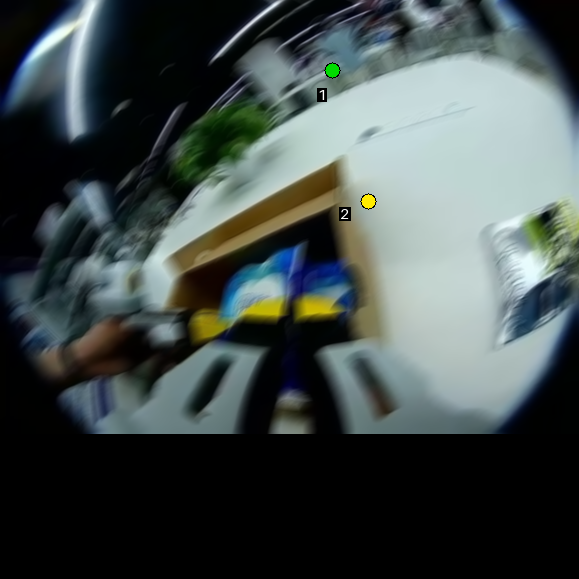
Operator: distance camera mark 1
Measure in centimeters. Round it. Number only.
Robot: 231
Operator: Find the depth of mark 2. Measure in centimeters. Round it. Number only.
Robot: 26
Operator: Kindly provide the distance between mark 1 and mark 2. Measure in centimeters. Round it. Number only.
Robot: 305
